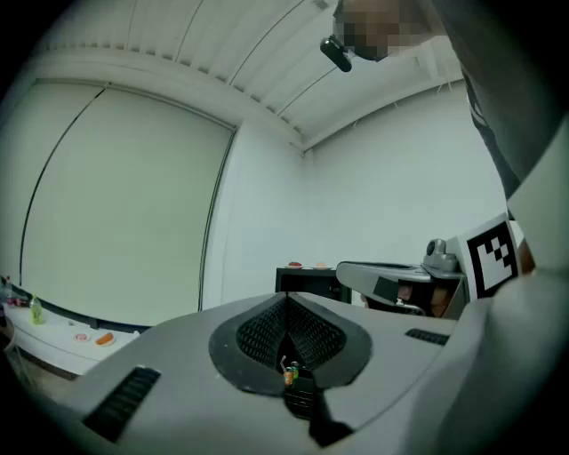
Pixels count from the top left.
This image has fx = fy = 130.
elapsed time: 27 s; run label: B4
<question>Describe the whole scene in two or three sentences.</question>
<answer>A wide-angle view shows a room with white walls, a ribbed white ceiling and a large pale blind on the left. A grey gripper body with dark textured fingers fills the foreground, and a person leans in at the upper right. A low ledge with a few small items runs along the left, and a dark piece of furniture stands near the far corner.</answer>
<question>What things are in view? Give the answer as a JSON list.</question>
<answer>["gripper", "person", "window blind", "black-and-white marker", "ledge", "green bottle", "orange item", "dark furniture", "wall", "ceiling"]</answer>
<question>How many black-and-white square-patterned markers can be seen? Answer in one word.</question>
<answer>One</answer>
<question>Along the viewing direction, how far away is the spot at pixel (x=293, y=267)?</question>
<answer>about 2.3 feet</answer>
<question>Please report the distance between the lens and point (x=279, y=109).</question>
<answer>about 4.4 feet</answer>
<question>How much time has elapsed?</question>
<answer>27 s</answer>
